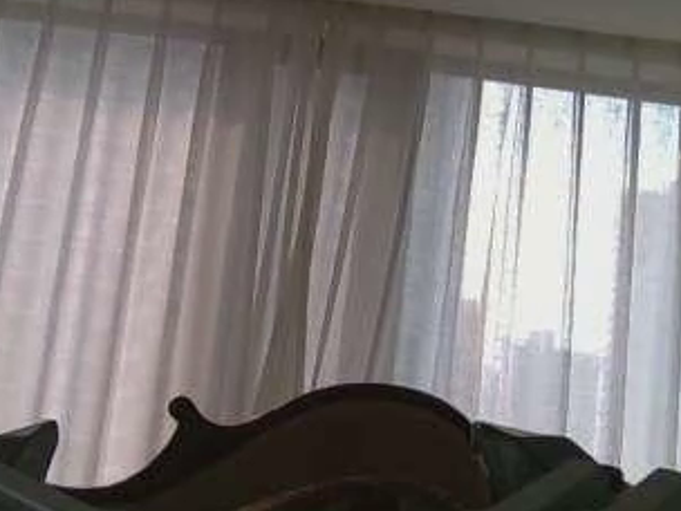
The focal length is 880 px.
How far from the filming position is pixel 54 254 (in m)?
2.746

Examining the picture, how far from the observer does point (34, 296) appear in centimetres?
271.8

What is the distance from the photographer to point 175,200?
2815 millimetres

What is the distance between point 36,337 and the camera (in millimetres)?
2700

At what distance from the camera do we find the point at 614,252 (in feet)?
9.645

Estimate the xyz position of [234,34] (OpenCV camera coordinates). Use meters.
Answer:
(-0.360, -0.745, 2.919)

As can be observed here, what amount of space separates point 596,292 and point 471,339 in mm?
429

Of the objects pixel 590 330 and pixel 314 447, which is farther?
pixel 590 330

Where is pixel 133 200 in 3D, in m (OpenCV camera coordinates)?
(-0.676, -0.180, 2.800)

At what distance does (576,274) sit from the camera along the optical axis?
2916mm

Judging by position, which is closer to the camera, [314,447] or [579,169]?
[314,447]

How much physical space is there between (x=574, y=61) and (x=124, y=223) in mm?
1595

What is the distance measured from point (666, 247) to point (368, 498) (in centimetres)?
155.1

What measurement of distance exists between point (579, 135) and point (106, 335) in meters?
1.675

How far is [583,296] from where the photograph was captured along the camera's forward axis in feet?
9.526

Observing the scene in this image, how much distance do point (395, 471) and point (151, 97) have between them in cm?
149.3

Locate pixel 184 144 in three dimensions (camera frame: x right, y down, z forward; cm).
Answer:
(-51.4, -36.7, 284.7)

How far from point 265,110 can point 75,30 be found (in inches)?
27.77

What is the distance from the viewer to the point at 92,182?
2795mm

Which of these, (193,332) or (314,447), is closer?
(314,447)

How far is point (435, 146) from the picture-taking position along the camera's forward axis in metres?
2.956
